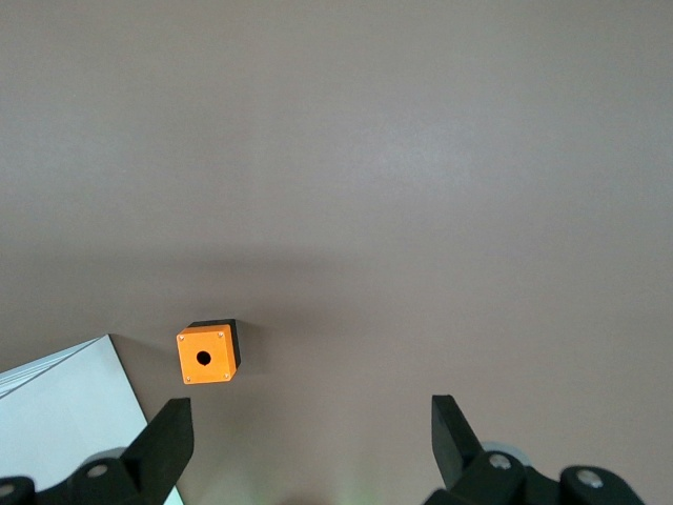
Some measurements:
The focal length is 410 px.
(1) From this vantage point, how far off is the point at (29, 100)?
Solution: approx. 0.609 metres
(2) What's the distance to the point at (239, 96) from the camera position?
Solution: approx. 0.604 metres
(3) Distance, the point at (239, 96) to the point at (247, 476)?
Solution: approx. 0.624 metres
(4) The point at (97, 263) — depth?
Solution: approx. 0.644 metres
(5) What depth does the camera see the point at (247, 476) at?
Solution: approx. 0.695 metres
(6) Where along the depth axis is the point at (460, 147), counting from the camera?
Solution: approx. 0.609 metres
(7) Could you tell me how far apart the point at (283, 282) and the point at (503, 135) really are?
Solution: approx. 0.403 metres
